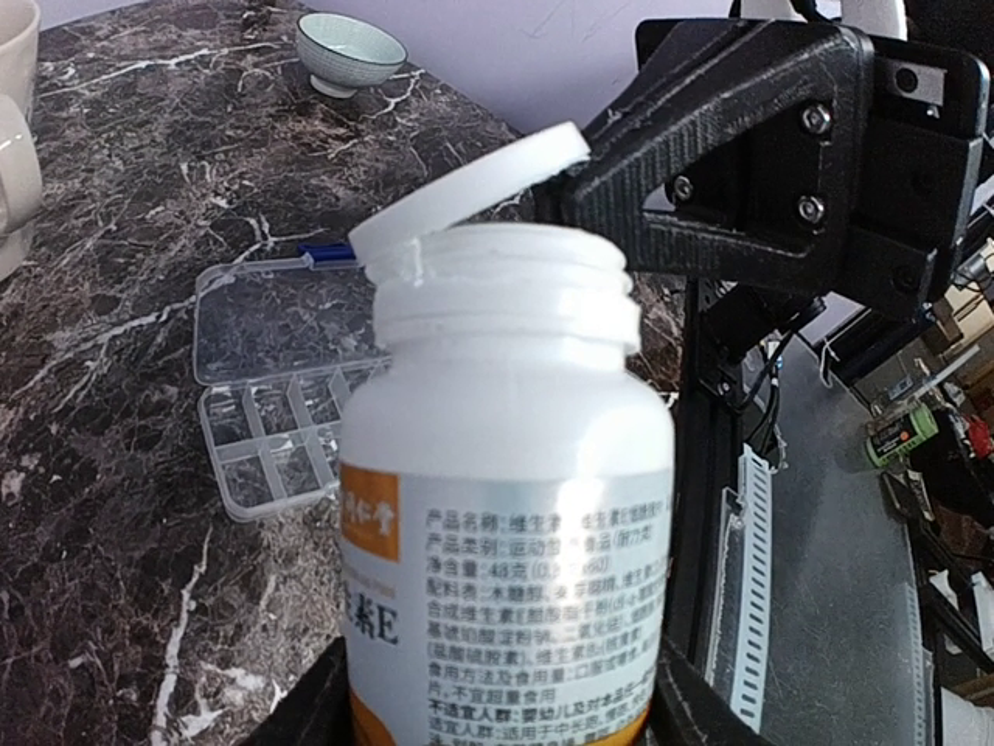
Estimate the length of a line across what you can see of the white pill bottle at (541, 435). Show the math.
True span ≈ 4.4 cm
Endpoints: (344, 435), (673, 435)
Span in pixels = 673 - 344 = 329 px
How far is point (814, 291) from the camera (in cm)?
11.2
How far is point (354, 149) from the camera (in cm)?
42.0
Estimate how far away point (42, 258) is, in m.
0.227
